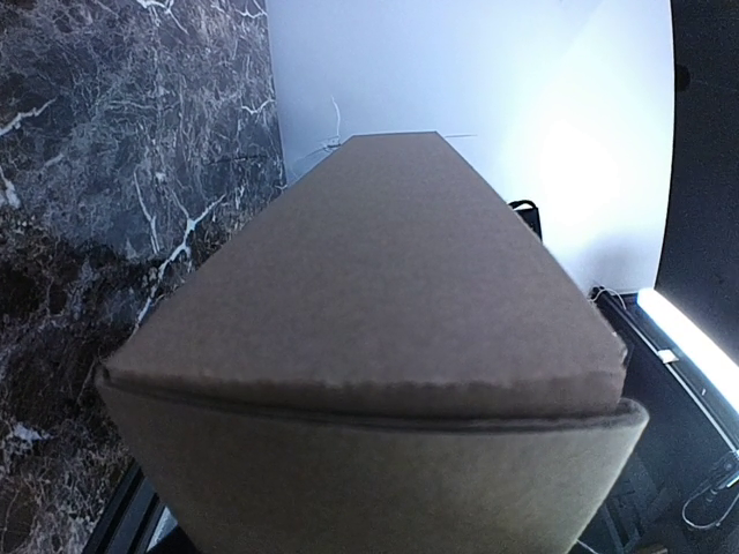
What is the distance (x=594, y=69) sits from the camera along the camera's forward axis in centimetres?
68.7

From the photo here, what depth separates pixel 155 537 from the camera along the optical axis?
228 millimetres

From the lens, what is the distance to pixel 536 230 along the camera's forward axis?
0.432 meters

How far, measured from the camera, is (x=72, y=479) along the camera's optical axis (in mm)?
168

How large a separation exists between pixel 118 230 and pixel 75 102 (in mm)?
96

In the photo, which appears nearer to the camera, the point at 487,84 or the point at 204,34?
the point at 204,34

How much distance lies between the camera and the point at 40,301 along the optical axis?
6.67 inches

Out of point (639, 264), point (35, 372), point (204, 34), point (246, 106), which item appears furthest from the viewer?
point (639, 264)

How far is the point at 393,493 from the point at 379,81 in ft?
2.636

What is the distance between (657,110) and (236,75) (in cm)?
92.6

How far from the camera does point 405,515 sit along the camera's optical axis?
49 mm

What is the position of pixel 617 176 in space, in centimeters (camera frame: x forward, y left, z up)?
(78.0, -60.9, 24.3)

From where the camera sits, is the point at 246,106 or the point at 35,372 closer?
the point at 35,372

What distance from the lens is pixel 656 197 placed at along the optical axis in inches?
31.26

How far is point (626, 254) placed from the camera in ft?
2.809

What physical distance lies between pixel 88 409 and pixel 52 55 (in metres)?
0.219

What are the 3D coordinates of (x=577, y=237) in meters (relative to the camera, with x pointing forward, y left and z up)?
(0.845, -0.521, 0.100)

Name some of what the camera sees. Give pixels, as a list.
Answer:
- box [381, 301]
